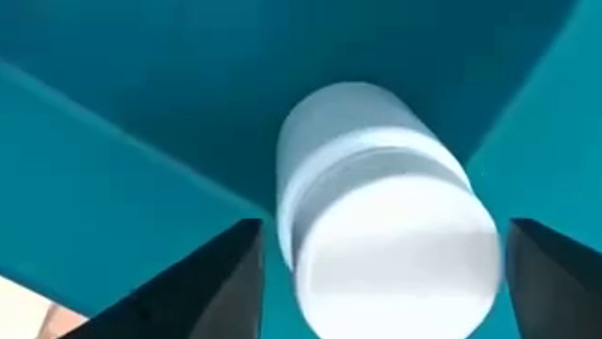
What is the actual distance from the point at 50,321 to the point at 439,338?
0.123m

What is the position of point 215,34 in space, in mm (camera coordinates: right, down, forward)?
(-22, -35, 155)

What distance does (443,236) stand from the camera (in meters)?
0.097

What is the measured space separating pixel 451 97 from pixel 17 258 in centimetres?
11.0

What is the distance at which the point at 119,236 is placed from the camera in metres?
0.130

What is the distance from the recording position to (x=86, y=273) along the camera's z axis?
0.377ft

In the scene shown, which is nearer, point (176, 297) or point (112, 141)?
point (176, 297)

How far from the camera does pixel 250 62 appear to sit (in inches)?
6.20

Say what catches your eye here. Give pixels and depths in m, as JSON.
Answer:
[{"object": "bottle", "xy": [384, 230], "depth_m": 0.097}]

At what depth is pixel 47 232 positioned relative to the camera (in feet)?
0.390

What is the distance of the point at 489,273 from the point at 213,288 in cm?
4.7

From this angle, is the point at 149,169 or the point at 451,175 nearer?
the point at 451,175

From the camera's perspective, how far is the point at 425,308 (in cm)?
10.1

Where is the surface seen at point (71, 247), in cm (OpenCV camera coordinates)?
(-4.4, 1.5, 11.9)

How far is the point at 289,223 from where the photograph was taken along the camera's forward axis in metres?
0.113

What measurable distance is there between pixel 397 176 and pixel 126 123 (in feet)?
0.299

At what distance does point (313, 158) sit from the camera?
0.114 m
